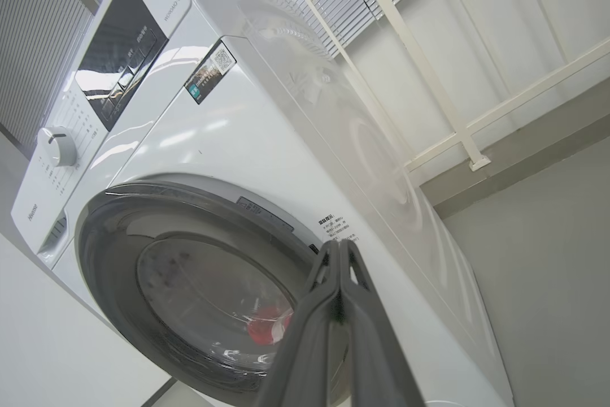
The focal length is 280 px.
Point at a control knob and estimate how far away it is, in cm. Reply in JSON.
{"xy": [57, 146], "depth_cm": 36.0}
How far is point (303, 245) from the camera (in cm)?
32.9
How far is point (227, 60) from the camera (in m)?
0.270
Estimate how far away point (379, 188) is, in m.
0.431
